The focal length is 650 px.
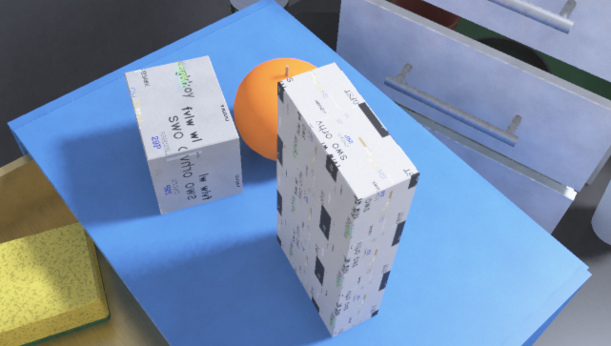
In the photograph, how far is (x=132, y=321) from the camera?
52.2 centimetres

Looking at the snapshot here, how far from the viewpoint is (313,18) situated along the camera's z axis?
1.006 metres

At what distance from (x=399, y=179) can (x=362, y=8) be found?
0.379 metres

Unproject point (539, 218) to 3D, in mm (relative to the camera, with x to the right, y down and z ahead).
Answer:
(263, 51, 719)

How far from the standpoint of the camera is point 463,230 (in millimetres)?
483

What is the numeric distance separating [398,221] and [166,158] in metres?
0.173

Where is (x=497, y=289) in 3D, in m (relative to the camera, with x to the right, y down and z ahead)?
(0.136, 0.082, 0.456)

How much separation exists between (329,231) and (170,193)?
15.7 cm

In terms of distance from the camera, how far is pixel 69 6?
3.678 ft

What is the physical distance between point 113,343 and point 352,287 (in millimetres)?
229

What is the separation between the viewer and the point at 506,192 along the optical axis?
719 mm

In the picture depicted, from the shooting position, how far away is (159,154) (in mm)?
429

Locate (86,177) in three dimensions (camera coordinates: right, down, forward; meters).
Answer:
(-0.166, 0.003, 0.499)

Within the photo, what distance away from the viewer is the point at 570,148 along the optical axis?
0.617m

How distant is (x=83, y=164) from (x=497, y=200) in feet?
1.055

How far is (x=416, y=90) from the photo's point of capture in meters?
0.637

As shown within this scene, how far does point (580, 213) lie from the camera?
2.692ft
